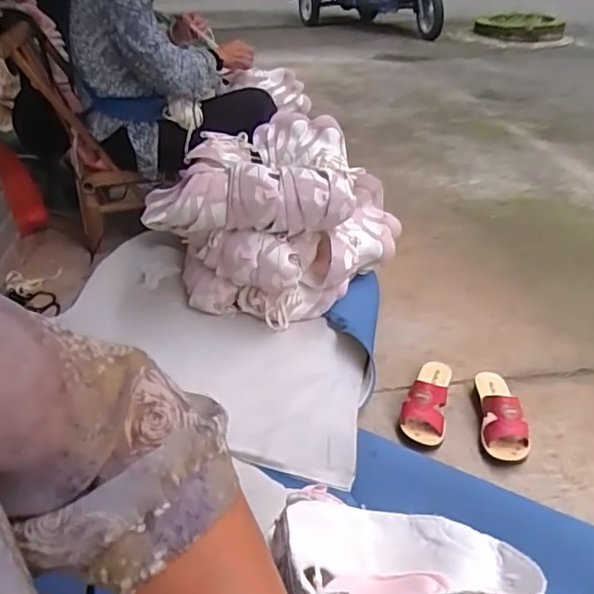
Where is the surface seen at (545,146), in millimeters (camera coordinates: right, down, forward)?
(1072, -648, 2398)

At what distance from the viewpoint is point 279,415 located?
3.459ft

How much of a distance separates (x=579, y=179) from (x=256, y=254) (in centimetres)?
157.3

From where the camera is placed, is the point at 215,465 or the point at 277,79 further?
the point at 277,79

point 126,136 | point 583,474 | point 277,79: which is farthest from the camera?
point 277,79

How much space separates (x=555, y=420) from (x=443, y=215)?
2.876 ft

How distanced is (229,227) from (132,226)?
617 millimetres

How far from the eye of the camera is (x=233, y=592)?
9.51 inches

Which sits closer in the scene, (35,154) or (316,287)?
(316,287)

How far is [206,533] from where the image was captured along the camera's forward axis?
9.87 inches

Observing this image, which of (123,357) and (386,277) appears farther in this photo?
(386,277)

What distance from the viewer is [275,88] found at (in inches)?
62.59

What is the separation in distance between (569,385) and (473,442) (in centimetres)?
28.6

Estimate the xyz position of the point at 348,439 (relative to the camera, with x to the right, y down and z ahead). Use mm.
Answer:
(94, 260, 1016)

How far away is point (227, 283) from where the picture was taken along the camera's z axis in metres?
1.283

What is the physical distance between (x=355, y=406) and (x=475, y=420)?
24.4cm

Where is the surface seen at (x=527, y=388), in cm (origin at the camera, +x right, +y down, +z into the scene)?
(49.4, 19.6, 119.0)

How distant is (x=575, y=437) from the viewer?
106.4 cm

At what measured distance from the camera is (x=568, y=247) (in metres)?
1.673

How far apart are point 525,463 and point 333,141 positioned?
80.1 cm

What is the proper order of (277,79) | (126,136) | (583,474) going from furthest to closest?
(277,79), (126,136), (583,474)

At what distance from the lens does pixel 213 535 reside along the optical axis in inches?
9.89

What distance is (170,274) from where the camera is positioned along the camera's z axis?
145.1 cm
